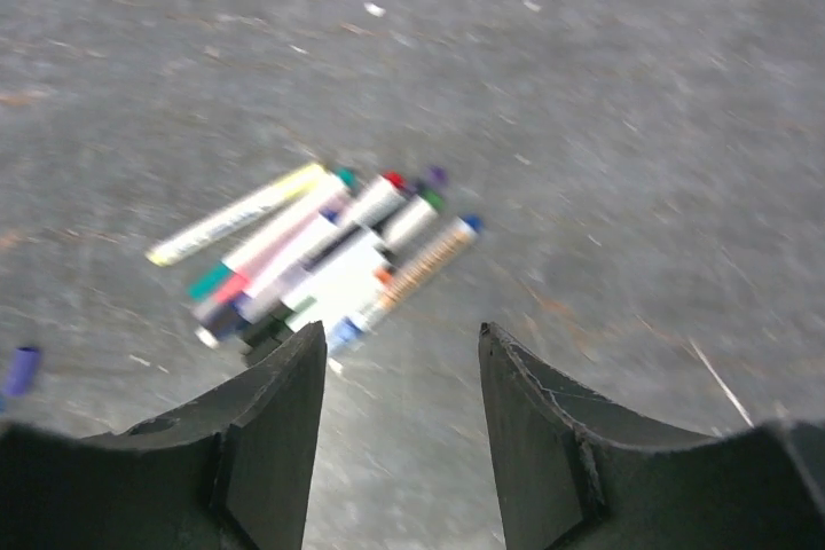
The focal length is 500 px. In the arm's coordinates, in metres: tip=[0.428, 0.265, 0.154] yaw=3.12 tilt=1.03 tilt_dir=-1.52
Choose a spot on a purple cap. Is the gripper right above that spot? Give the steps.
Purple cap: pixel (23, 367)
Where the gripper would land: (434, 337)
Error right in the image: about -0.264 m
Error up in the image: about -0.020 m
Image right, in the arm's axes = (cos(yaw), sin(yaw)) = (cos(3.12), sin(3.12)) = (-1.000, 0.022)
Image up, in the arm's axes = (-sin(yaw), cos(yaw)) = (-0.022, -1.000)
Move = error right * image right + error up * image up = -0.264 * (-1.000, 0.022) + (-0.020) * (-0.022, -1.000) = (0.264, 0.014) m
New position = tip + move = (0.428, 0.265) + (0.264, 0.014) = (0.692, 0.279) m
Distance to move = sqrt(0.264^2 + 0.014^2) = 0.264 m
Lined up (within 0.02 m)? 0.264 >= 0.02, so no
